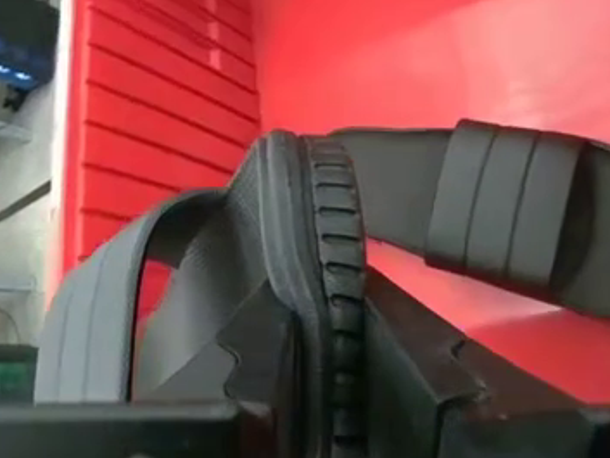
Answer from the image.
Query: If this photo were printed on thin paper and viewed from the front, which side would the black slide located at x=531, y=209 be on, right or left?
Result: right
Query: Before grasping, the arm should get the black slide into the image centre. Should the camera yaw right or left?
Result: right
